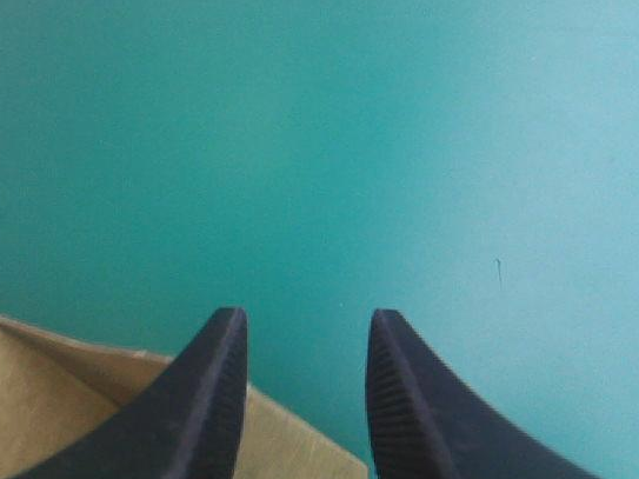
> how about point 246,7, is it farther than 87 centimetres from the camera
no
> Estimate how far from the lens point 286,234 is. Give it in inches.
Roughly 15.4 inches.
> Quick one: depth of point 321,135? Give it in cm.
I'd say 40.6 centimetres.
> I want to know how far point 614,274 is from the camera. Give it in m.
The camera is 0.324 metres from point 614,274.
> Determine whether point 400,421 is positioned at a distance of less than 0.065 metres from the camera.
no
